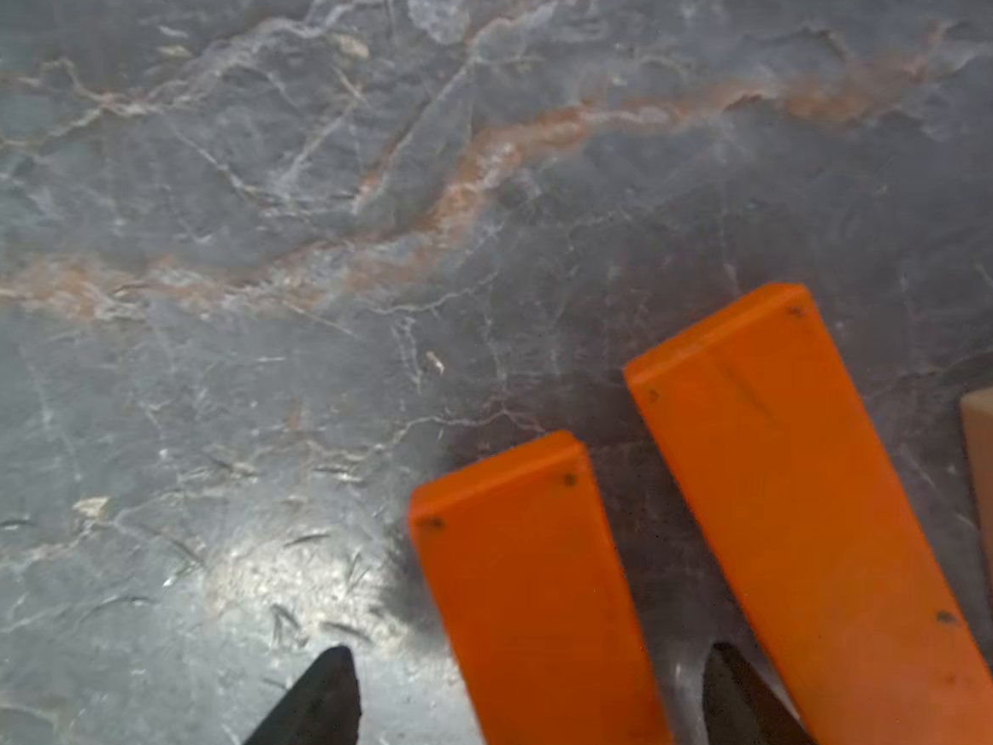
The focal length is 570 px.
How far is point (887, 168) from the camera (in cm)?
9.3
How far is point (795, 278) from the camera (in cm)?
9.7
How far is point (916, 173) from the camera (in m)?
0.093
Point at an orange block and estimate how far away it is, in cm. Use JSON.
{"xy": [747, 401], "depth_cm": 8.6}
